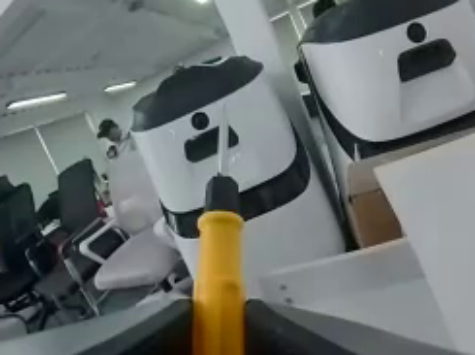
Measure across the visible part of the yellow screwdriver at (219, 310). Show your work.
Real size ≈ 2.0 cm
Opposite edges: (192, 310), (245, 310)
Apparent size = 245 - 192 = 53 px
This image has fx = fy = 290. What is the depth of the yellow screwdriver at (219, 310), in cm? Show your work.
Depth = focal length * real size / apparent size = 290 * 2.0 / 53 = 10.9 cm
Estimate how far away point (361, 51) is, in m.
0.70
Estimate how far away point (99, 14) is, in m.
3.01
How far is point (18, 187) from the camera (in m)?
2.00
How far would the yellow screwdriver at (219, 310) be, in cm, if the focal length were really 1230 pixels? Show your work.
Depth = focal length * real size / apparent size = 1230 * 2.0 / 53 = 46.4 cm
